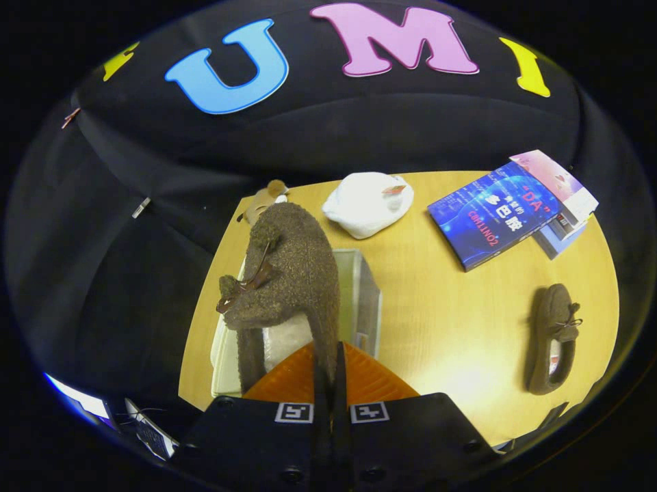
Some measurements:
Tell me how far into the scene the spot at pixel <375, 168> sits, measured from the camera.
about 65.6 cm
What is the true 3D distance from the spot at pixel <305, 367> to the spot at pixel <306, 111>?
about 62.7 cm
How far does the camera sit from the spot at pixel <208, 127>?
about 53.0 cm
